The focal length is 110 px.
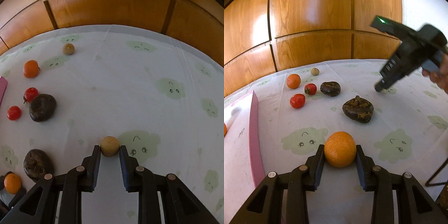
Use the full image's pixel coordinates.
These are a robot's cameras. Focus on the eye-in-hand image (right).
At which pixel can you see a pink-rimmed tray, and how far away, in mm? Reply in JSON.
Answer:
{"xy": [254, 131], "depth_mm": 122}

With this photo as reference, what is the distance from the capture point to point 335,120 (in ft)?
0.540

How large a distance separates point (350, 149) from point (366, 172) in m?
0.031

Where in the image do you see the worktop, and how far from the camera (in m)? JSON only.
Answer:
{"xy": [401, 121], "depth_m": 0.158}

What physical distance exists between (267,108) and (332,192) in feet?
0.672

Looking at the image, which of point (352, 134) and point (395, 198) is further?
point (352, 134)

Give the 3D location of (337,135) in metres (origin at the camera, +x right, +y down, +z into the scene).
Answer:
(0.001, 0.024, 0.106)

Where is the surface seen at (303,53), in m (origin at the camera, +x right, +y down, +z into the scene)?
(-0.150, -0.270, 0.413)

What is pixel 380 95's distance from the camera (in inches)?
8.69

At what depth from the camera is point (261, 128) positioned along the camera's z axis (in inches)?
5.92

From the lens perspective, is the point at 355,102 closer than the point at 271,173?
No

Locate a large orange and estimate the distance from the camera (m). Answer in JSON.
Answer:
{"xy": [340, 149], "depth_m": 0.094}

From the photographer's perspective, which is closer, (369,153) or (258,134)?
(369,153)

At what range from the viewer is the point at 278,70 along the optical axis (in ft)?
1.378

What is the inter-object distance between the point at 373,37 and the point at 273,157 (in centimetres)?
65.6

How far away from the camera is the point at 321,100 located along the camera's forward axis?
0.207m

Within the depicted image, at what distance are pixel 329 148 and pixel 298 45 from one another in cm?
46.8

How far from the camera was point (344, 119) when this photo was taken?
0.538ft

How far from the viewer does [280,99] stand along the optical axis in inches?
8.62

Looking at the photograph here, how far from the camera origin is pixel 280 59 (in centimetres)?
38.8
